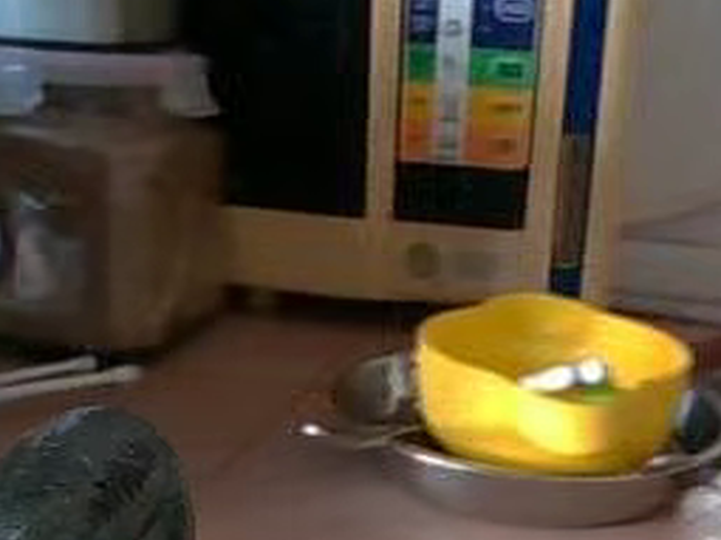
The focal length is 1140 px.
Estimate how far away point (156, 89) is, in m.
0.533
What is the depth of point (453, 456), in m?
0.435
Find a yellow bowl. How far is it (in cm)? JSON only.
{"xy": [589, 436], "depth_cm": 40.2}
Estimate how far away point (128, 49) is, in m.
0.534
